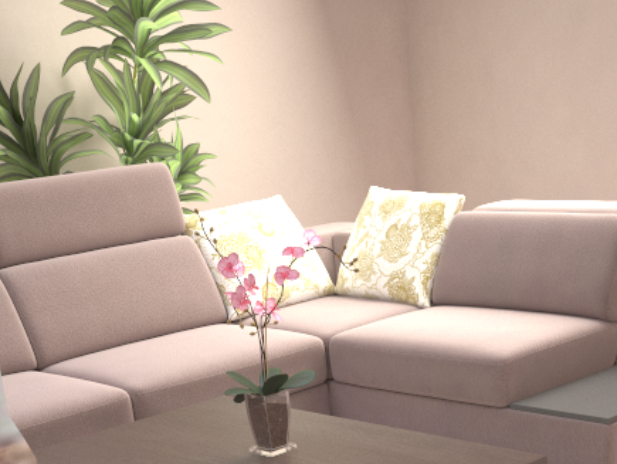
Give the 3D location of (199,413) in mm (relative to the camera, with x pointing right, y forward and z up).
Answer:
(-306, 3588, -496)

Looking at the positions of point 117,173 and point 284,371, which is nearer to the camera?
point 284,371

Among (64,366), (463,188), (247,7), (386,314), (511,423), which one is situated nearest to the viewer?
(511,423)

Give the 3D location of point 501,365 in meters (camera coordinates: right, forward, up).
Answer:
(0.57, 3.82, -0.39)

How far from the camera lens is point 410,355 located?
13.4 feet

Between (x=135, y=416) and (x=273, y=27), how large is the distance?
2.88 m

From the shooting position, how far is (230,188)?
6194 mm

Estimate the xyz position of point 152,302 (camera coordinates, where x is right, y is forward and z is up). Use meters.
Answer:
(-0.54, 4.57, -0.25)

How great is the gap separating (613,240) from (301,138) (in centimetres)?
252

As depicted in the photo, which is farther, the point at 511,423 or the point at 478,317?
the point at 478,317

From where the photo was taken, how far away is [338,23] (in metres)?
6.62

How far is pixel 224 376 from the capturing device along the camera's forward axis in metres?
4.09

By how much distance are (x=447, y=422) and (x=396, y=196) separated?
121 centimetres

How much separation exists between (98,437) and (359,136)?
3.54 m

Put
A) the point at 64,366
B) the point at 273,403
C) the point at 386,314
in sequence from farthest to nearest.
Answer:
the point at 386,314, the point at 64,366, the point at 273,403

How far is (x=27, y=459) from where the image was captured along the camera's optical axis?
0.54 m

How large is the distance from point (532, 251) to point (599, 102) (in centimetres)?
187

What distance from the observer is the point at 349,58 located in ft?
21.9

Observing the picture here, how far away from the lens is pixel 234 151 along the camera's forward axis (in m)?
6.21

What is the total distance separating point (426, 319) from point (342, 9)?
8.64 feet

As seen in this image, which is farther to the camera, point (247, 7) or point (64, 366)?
point (247, 7)

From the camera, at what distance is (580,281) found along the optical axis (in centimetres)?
423

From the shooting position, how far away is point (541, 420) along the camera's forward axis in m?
3.73
